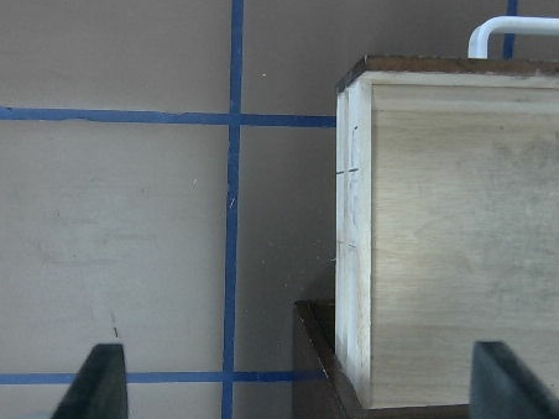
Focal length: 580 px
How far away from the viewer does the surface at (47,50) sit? 18.6 inches
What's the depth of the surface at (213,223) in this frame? 20.2 inches
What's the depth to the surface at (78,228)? 19.7 inches
